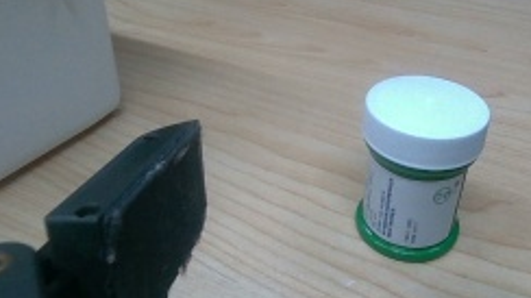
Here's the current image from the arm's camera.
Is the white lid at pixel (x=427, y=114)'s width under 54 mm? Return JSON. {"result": true}
